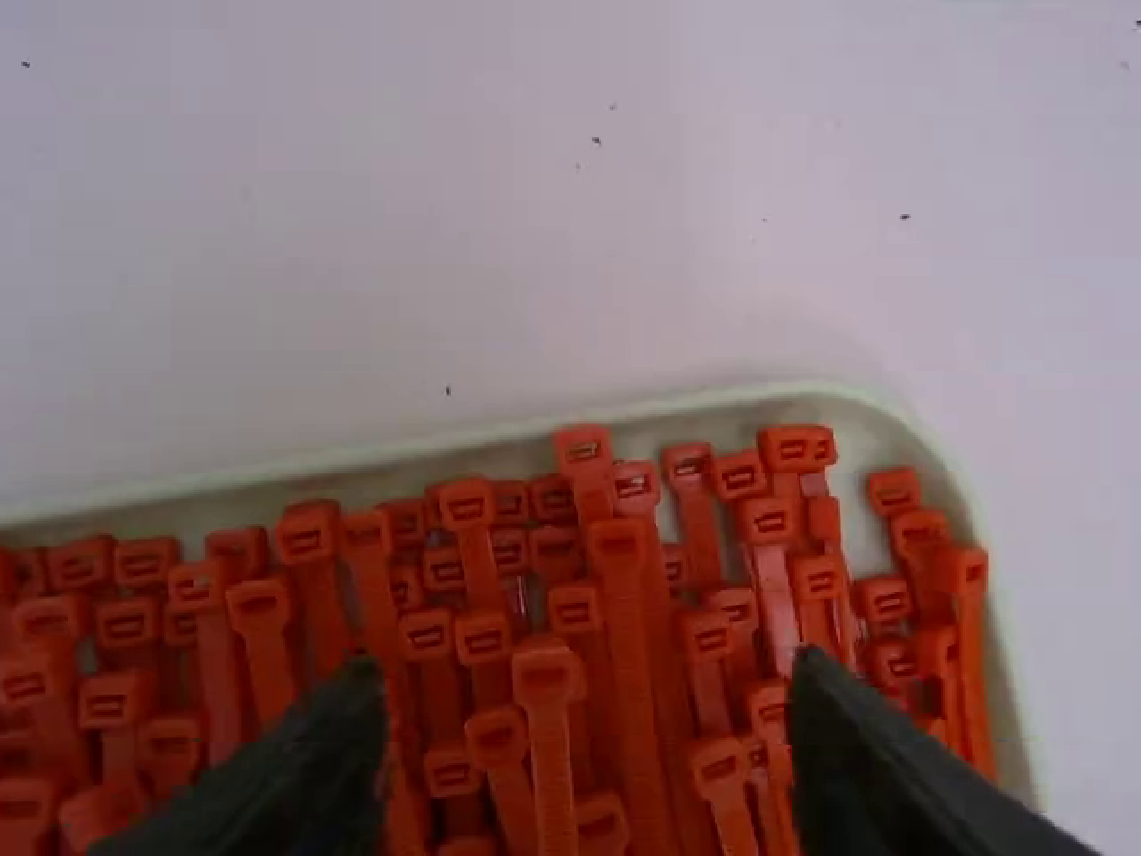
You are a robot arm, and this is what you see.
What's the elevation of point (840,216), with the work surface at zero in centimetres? Roughly 0.0 centimetres
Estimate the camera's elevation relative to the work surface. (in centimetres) Roughly 13.7 centimetres
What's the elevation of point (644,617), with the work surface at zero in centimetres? Roughly 1.6 centimetres
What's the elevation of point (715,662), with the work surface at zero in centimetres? Roughly 1.5 centimetres
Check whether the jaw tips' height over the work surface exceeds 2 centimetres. Yes
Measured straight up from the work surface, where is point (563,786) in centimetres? Roughly 2.0 centimetres
